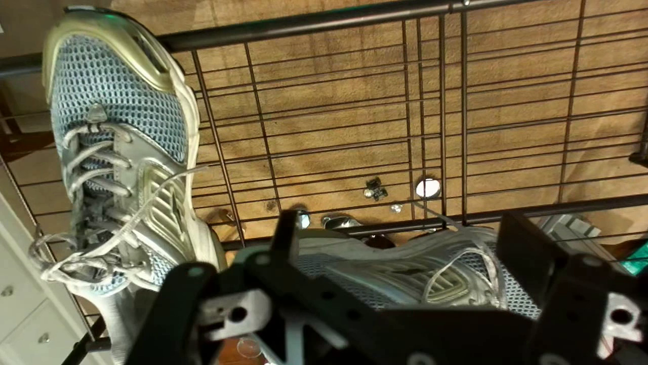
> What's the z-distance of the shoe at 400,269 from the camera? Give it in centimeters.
28.6 centimeters
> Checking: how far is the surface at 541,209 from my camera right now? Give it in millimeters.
514 millimeters
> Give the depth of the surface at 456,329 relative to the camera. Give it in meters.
0.089 meters
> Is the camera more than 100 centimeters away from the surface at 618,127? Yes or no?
no
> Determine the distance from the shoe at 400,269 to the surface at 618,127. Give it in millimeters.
554 millimeters
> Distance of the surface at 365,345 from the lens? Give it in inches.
2.9 inches
